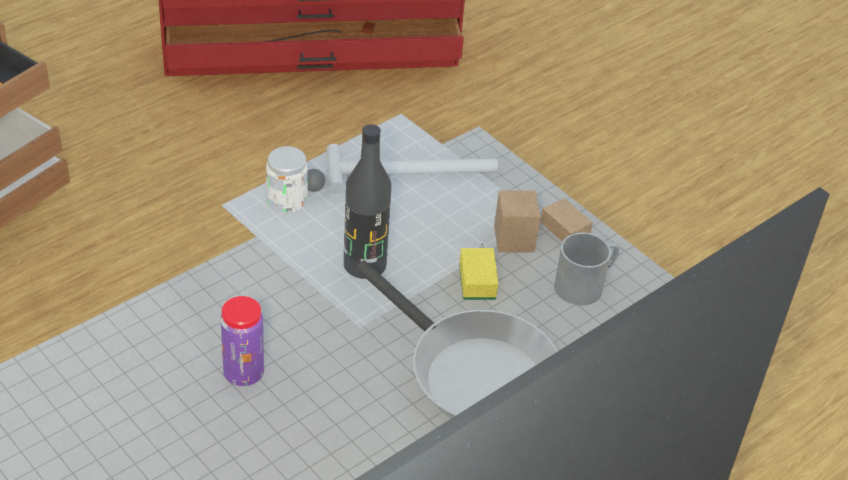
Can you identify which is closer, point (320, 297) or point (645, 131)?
point (320, 297)

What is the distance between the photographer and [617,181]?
3.853 metres

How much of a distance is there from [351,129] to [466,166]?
1375mm

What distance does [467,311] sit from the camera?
2.306m

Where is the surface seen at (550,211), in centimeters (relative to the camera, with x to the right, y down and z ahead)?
(22.9, -5.1, 251.3)

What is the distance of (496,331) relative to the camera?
231.6 cm

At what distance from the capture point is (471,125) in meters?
3.991

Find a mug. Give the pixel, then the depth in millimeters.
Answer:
(583, 268), 2334 millimeters

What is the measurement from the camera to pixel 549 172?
3863 mm

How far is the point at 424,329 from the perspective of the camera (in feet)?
7.487

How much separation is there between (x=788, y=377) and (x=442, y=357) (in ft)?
4.543

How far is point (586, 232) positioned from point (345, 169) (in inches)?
18.13

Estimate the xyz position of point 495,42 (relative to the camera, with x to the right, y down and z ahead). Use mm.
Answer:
(221, -610, 4294)

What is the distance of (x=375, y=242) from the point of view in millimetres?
2351

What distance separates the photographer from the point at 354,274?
2.405 metres

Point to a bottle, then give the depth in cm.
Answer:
[367, 208], 229.3 cm

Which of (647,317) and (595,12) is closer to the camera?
(647,317)

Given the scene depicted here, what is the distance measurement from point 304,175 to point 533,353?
1.732 feet

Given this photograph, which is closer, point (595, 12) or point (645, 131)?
point (645, 131)
